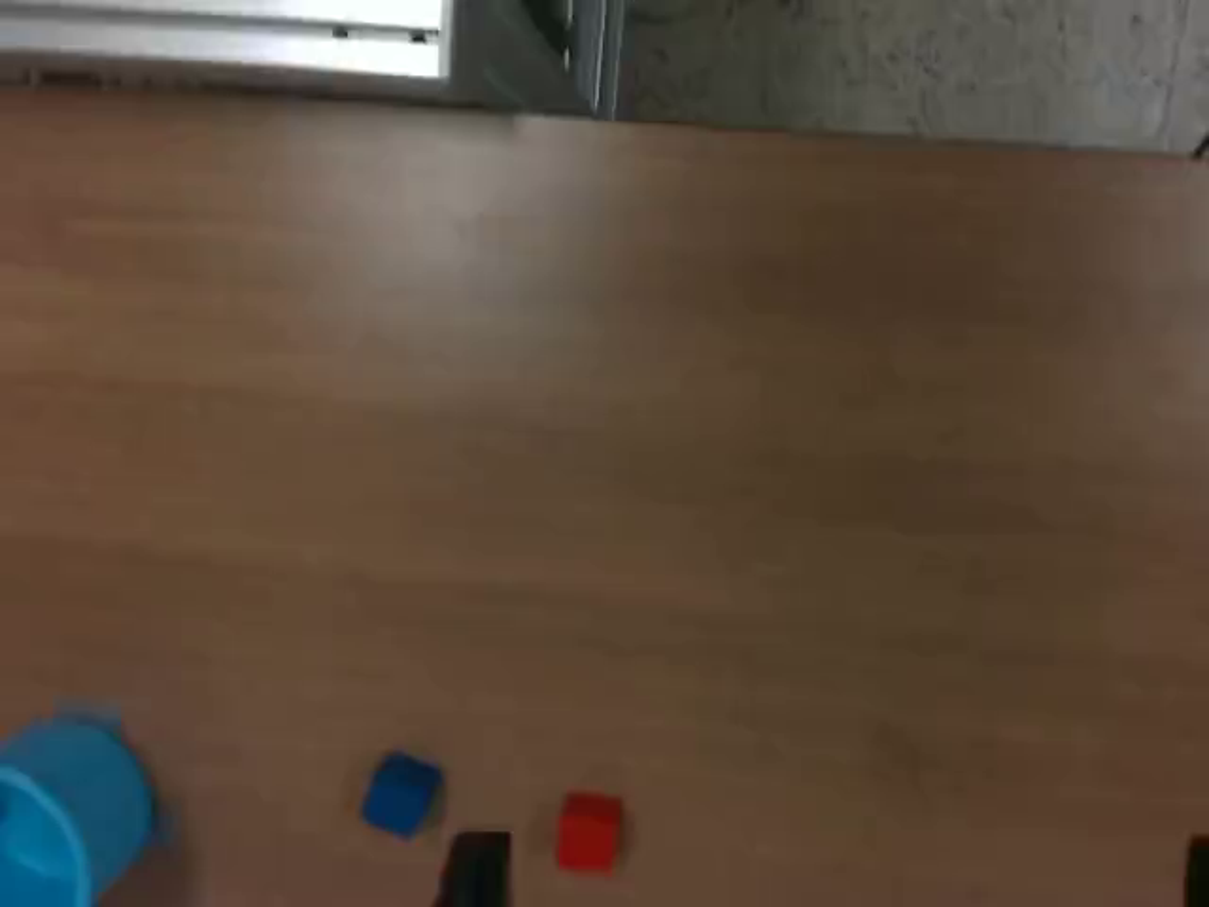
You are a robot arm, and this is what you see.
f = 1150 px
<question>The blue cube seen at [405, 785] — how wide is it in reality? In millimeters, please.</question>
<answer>The real width of the blue cube seen at [405, 785] is roughly 28 millimeters.</answer>
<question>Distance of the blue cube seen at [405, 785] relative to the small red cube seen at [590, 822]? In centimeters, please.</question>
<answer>The small red cube seen at [590, 822] and the blue cube seen at [405, 785] are 8.5 centimeters apart.</answer>
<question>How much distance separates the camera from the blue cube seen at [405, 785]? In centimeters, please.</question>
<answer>The blue cube seen at [405, 785] lies at roughly 51.8 centimeters from the camera.</answer>
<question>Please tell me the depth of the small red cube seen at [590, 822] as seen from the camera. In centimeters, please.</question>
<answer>The small red cube seen at [590, 822] is at a depth of 50.9 centimeters.</answer>
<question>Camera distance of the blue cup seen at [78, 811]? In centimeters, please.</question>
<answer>The distance between the lens and the blue cup seen at [78, 811] is 49.1 centimeters.</answer>
